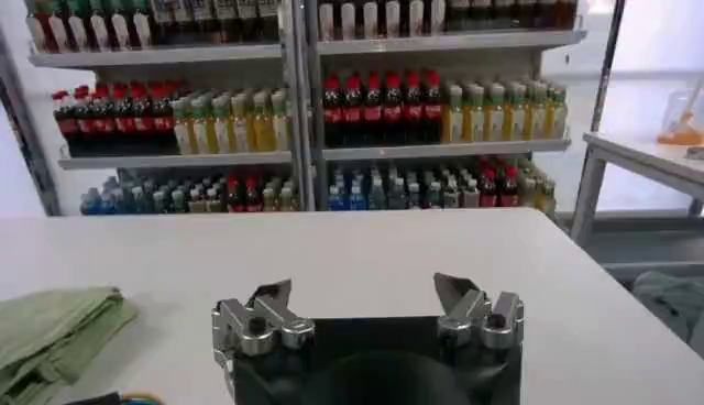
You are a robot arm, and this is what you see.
The distance between the camera and the spot at column 4, row 157 comes out to 2.00 m.
Measured from the camera, the spot at column 28, row 389 is 0.29 m away.
Of the pair the spot at column 376, row 167 and the spot at column 435, row 46, the one farther out is the spot at column 376, row 167.
In camera coordinates, the spot at column 85, row 108 has a depth of 1.28 m.
The distance between the lens and the spot at column 153, row 45 is 1.24 m.
